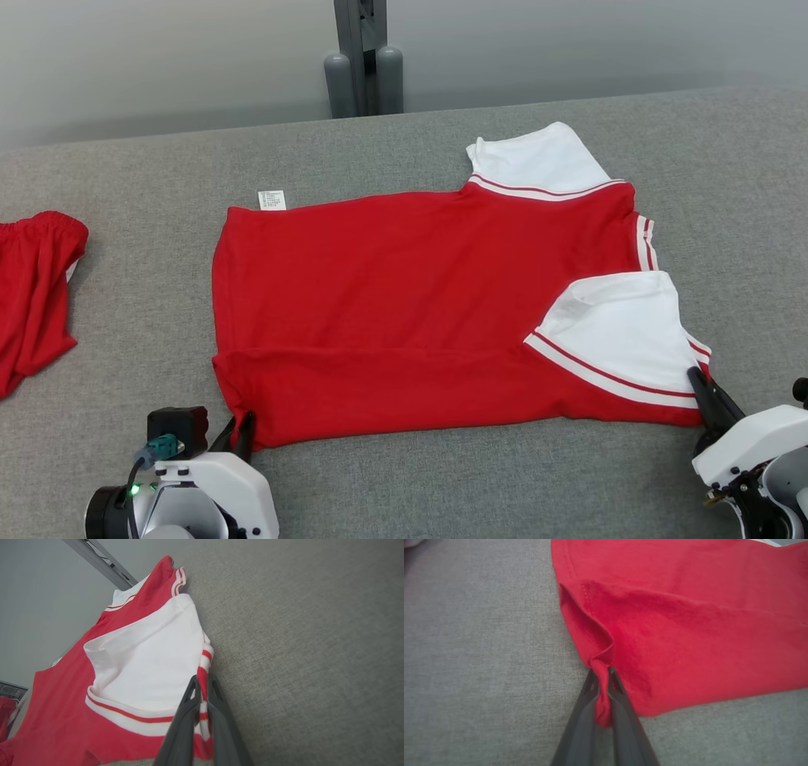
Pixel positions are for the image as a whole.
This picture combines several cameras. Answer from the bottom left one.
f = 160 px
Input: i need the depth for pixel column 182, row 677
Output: Roughly 11.9 centimetres
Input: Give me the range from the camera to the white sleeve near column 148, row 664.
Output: Roughly 14.4 centimetres
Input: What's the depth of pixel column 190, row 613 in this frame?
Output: Roughly 14.0 centimetres
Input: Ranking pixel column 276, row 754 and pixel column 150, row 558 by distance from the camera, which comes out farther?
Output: Pixel column 150, row 558
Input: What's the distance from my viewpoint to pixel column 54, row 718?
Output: Roughly 19.9 centimetres
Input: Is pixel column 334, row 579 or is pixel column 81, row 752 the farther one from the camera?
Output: Pixel column 81, row 752
